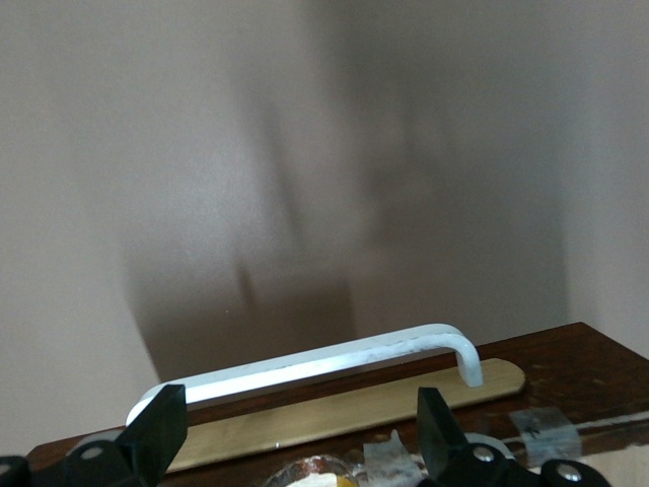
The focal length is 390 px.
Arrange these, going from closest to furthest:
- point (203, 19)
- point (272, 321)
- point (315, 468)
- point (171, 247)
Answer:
point (315, 468) → point (203, 19) → point (171, 247) → point (272, 321)

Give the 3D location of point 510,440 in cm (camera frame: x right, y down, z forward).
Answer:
(7.2, 7.6, 15.4)

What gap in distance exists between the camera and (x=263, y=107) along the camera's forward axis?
28.4cm

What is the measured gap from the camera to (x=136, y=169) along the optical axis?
0.952 feet

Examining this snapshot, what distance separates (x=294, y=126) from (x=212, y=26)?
0.282ft

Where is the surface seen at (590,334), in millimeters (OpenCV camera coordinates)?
(139, 46, 206)

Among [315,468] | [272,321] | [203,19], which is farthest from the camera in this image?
[272,321]

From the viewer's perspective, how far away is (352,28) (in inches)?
10.78

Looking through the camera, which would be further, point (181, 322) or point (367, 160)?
point (181, 322)

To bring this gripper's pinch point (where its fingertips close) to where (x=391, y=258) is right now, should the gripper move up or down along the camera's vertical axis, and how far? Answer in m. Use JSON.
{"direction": "up", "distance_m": 0.054}

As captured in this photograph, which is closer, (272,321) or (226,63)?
(226,63)

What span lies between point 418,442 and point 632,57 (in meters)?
0.320

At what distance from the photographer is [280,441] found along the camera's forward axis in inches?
6.88

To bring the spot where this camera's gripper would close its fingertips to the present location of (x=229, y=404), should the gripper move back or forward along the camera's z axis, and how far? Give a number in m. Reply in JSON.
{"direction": "forward", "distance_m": 0.044}

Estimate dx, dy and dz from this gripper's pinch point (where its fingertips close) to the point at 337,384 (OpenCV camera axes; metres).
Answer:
(0.015, 0.009, 0.042)

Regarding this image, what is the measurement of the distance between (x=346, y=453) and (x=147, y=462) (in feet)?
0.266

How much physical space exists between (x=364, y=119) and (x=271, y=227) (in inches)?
4.24

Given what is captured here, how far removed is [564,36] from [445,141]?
0.111 meters

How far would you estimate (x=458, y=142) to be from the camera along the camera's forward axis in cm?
29.8

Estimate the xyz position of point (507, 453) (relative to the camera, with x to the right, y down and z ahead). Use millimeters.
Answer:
(69, 79, 149)

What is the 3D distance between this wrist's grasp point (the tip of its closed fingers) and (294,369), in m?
0.015

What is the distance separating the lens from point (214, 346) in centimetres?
33.0

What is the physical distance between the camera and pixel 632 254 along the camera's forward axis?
0.328m

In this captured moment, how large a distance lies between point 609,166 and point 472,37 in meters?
0.151

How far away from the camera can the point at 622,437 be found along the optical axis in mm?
151

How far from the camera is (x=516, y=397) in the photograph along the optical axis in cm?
17.4

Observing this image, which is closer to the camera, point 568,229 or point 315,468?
point 315,468
